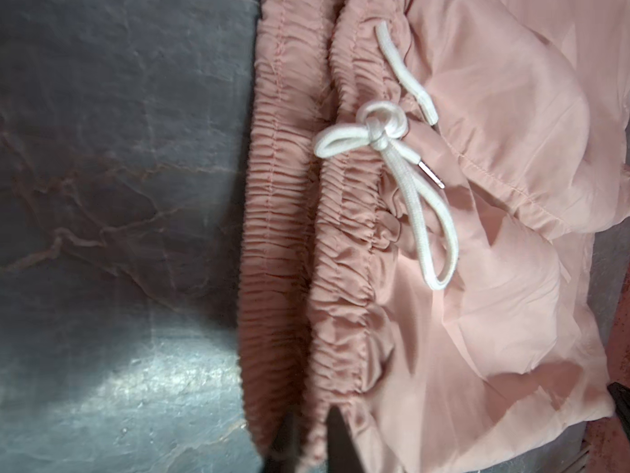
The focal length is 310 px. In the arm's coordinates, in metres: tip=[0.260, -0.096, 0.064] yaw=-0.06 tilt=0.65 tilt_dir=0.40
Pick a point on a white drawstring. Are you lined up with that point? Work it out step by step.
White drawstring: at (379, 128)
Spot straight below the gripper: (301, 419)
Gap right in the picture: about 0.053 m
Gap up in the picture: about 0.089 m
Picture right, in the arm's axes = (cos(yaw), sin(yaw)) = (cos(-0.06), sin(-0.06)) = (0.998, -0.060)
Picture up, in the arm's axes = (-sin(yaw), cos(yaw)) = (0.060, 0.998)
Move = gap right * picture right + gap up * picture up = 0.053 * (0.998, -0.060) + 0.089 * (0.060, 0.998) = (0.058, 0.086) m
New position = tip + move = (0.260, -0.096) + (0.058, 0.086) = (0.318, -0.010) m
Distance to move = sqrt(0.058^2 + 0.086^2) = 0.104 m
Lined up (within 0.02 m)? 0.104 >= 0.02, so no
